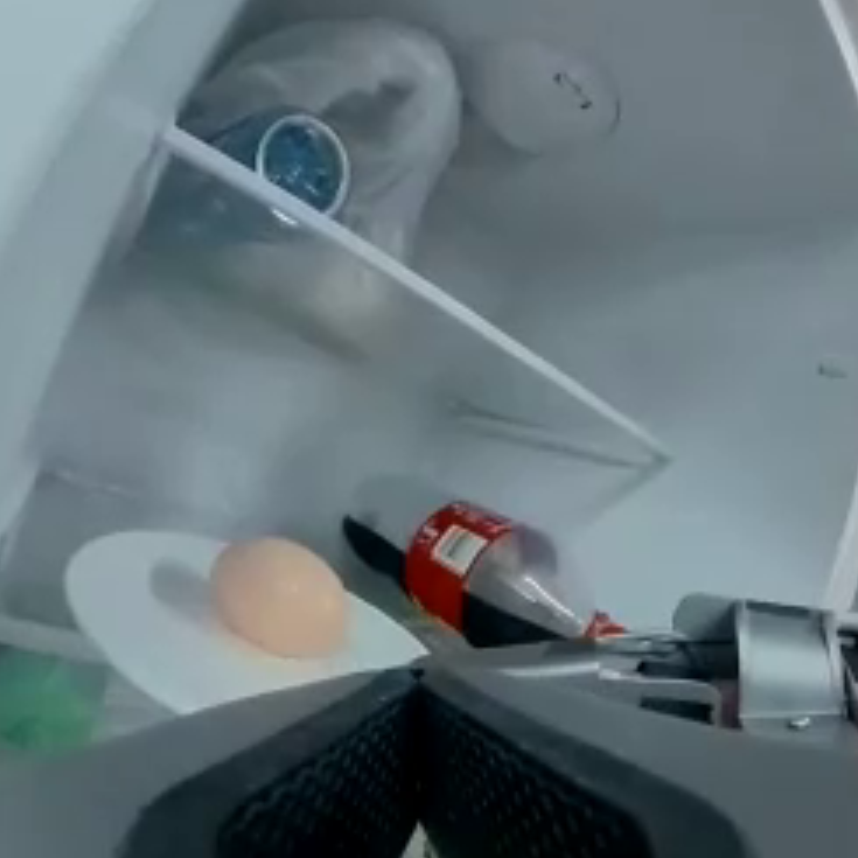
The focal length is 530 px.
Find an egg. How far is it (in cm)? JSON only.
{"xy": [278, 593], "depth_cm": 18.7}
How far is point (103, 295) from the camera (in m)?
0.392
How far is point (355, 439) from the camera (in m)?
0.552
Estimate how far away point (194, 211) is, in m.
0.284
